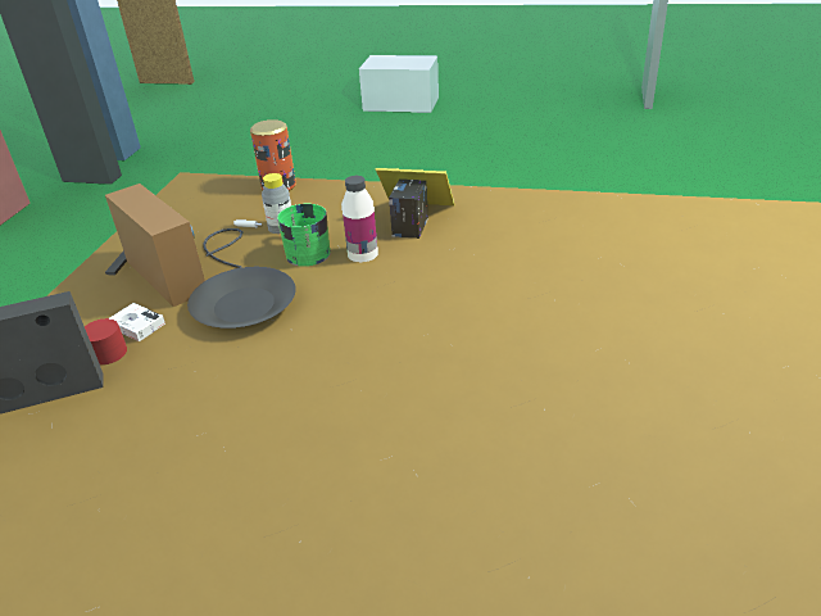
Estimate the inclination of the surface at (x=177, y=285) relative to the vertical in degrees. 0
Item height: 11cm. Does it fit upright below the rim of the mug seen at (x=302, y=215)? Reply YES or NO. NO
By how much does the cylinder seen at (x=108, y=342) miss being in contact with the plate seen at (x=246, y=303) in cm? 9
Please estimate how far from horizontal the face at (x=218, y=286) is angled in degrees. 28
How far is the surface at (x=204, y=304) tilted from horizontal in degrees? 27
